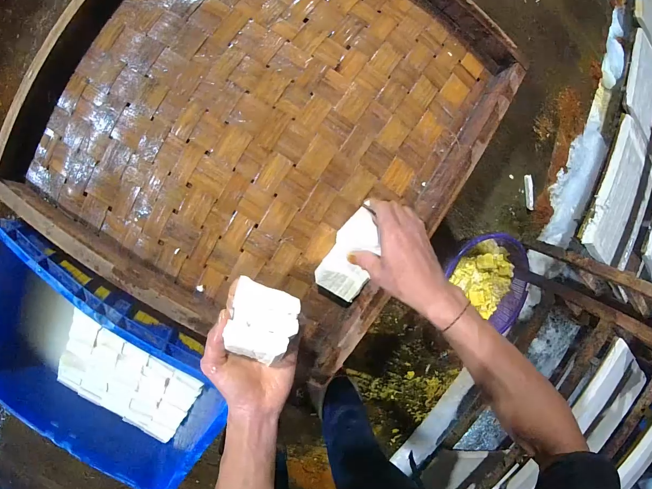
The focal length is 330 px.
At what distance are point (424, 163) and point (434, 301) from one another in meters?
0.221

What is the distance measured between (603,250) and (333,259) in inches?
36.40

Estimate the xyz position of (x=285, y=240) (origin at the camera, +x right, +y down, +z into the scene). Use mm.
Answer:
(-52, -5, 432)

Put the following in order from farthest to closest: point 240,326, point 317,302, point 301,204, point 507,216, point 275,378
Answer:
point 507,216 → point 317,302 → point 301,204 → point 275,378 → point 240,326

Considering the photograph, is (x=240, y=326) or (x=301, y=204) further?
(x=301, y=204)

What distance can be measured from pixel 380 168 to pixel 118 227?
366mm

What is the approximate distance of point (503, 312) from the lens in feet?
3.219

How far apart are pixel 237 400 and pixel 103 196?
0.312 metres

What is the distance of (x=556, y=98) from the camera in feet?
3.206

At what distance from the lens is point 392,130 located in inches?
16.72

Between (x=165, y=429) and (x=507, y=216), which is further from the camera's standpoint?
(x=507, y=216)

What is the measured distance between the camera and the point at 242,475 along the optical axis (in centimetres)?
27.2

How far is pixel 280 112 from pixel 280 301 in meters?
0.236

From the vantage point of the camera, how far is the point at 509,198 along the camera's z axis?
3.367 ft

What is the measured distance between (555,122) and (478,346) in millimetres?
1174

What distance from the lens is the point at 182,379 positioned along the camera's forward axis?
559 mm

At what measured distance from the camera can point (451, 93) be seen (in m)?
0.434

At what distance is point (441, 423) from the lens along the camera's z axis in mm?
1207

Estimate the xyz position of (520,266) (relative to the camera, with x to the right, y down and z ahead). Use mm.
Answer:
(628, 66, 936)

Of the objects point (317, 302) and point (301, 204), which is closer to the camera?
point (301, 204)

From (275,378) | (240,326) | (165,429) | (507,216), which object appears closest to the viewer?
(240,326)

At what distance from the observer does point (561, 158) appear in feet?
3.382

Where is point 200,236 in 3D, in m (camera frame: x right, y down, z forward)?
(-0.163, -0.012, 0.409)
